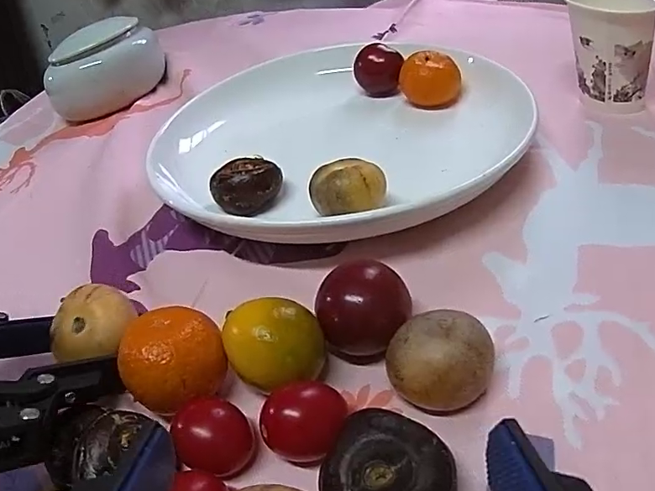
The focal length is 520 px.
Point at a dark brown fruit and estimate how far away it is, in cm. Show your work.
Position in the image: (244, 187)
Endpoints: (209, 186), (281, 186)
Span in pixels = 281 - 209 = 72 px
Real span ≈ 4.2 cm
Distance from the camera = focal length · real span / span in pixels = 520 · 4.2 / 72 = 30.3 cm
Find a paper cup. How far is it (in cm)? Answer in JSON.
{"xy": [613, 24], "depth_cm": 27.2}
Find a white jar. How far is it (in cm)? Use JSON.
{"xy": [109, 62], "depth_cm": 45.1}
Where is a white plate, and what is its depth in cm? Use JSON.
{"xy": [300, 112], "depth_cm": 38.6}
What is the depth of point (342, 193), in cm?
25.0
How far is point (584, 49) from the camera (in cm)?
30.6
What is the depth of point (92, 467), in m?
0.161
